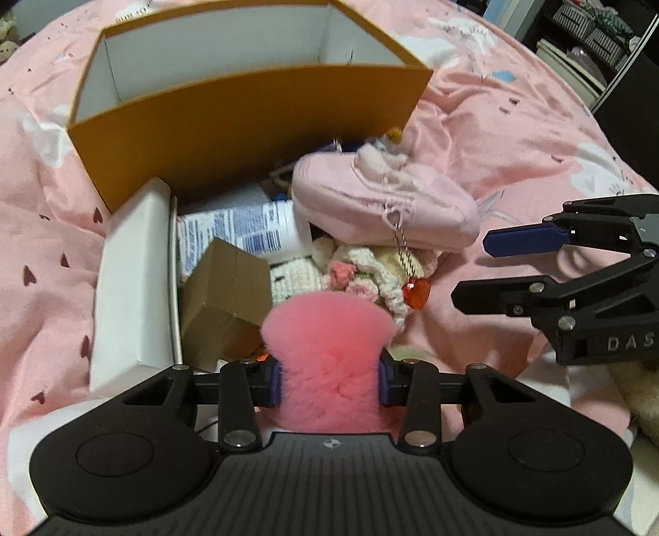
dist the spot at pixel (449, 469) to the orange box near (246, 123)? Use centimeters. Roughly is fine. 23
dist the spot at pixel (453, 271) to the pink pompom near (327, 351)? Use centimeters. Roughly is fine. 13
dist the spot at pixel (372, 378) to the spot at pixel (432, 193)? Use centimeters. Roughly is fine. 13
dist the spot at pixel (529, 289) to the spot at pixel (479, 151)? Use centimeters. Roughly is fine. 23
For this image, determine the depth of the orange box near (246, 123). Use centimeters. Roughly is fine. 20
